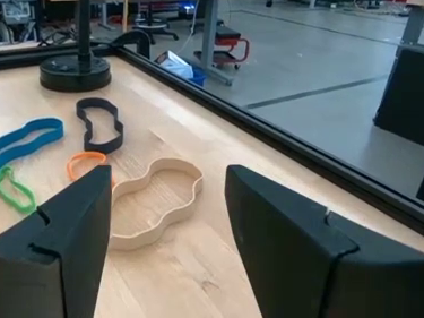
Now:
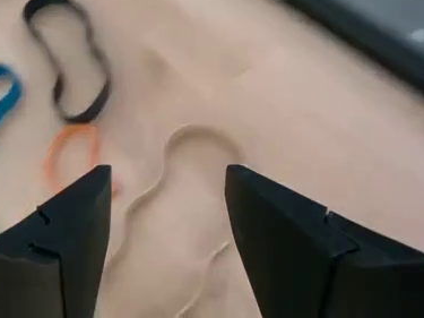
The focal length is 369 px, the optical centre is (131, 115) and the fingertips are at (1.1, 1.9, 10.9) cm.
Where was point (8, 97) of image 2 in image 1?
[53, 133]
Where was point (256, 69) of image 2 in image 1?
[218, 151]
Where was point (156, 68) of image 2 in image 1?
[155, 141]
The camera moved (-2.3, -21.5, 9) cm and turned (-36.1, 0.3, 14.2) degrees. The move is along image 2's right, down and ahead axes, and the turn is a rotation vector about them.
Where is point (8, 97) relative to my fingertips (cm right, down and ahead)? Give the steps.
Same point in image 1: (53, 133)
Lens distortion: small
With the camera's turn undone = (53, 133) rotated by (36.1, -0.3, -14.2) degrees = (12, -100)
Shift in y = -100 - 97 = -197 px
Pixels from centre = -100 - 115 = -215 px
Depth = (focal length * move down - pixels from centre * move ahead) / shift = (369 * (-21.5) - (-215) * 9) / (-197) = (-7933.5 - (-1935)) / (-197) = -5998.5 / (-197) = 30.4 cm
Right of the camera = (x - centre x) * depth / focal length = (8 - 131) * 30.4 / 369 = -10.1 cm
Down from the camera = (y - centre y) * depth / focal length = (97 - 115) * 30.4 / 369 = -1.5 cm
Offset = (right, down, depth) - fingertips = (-10.1, -1.5, 30.4) - (1.1, 1.9, 10.9) = (-11.2, -3.4, 19.5) cm
Would the fingertips close on that exact spot? no
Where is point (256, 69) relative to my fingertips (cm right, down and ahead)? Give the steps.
Same point in image 1: (218, 151)
Lens distortion: small
With the camera's turn undone = (218, 151) rotated by (36.1, -0.3, -14.2) degrees = (205, -129)
Shift in y = -129 - 69 = -198 px
Pixels from centre = -129 - 115 = -244 px
Depth = (focal length * move down - pixels from centre * move ahead) / shift = (369 * (-21.5) - (-244) * 9) / (-198) = (-7933.5 - (-2196)) / (-198) = -5737.5 / (-198) = 29.0 cm
Right of the camera = (x - centre x) * depth / focal length = (256 - 131) * 29.0 / 369 = 9.8 cm
Down from the camera = (y - centre y) * depth / focal length = (69 - 115) * 29.0 / 369 = -3.6 cm
Offset = (right, down, depth) - fingertips = (9.8, -3.6, 29.0) - (1.1, 1.9, 10.9) = (8.7, -5.5, 18.1) cm
Would the fingertips close on that exact spot? no
